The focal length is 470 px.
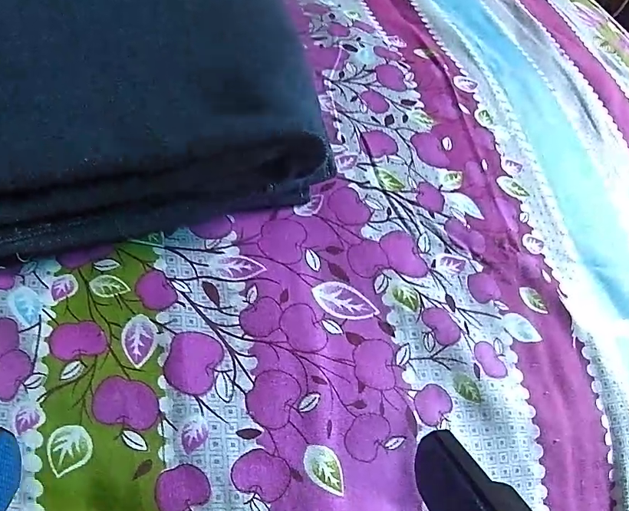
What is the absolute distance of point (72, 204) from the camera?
16.7 cm

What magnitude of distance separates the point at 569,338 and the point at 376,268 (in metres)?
0.109

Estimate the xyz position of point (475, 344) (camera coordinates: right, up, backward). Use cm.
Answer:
(7.2, -3.7, -19.9)

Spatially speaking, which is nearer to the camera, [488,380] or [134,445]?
[134,445]

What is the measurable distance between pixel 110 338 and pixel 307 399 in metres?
0.079

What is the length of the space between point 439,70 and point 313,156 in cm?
17.6

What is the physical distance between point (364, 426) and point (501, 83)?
276 mm

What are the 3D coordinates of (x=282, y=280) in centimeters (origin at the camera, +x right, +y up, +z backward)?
(-1.3, -1.0, -20.0)

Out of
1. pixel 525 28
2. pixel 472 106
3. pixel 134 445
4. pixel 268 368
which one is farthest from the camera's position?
pixel 525 28

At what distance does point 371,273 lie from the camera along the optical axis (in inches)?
8.30

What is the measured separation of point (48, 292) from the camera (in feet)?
0.574

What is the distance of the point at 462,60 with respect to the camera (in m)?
0.330

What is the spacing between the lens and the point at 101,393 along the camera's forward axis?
0.154m

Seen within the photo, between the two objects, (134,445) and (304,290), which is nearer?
(134,445)

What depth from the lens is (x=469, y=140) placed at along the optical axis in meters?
0.277

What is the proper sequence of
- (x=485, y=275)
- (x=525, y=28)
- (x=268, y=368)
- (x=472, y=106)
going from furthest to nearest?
(x=525, y=28) → (x=472, y=106) → (x=485, y=275) → (x=268, y=368)

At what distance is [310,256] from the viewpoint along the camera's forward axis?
212 mm

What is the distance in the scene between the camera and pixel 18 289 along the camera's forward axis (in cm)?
17.1

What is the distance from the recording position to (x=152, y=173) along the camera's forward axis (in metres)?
0.174

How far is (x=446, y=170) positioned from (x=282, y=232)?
0.106 m

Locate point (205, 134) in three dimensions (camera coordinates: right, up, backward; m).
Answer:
(-0.041, 0.047, -0.177)

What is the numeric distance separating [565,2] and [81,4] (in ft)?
1.794
